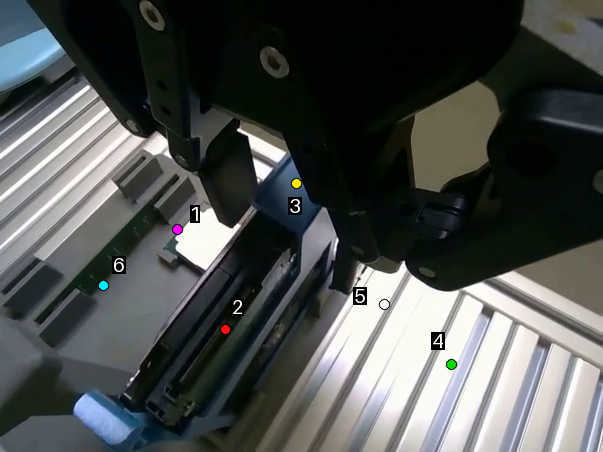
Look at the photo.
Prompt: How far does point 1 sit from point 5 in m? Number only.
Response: 0.164

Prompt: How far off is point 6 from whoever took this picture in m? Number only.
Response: 0.266

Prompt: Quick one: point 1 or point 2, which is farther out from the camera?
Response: point 1

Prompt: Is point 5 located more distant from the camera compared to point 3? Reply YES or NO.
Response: YES

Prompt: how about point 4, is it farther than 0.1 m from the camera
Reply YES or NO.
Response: YES

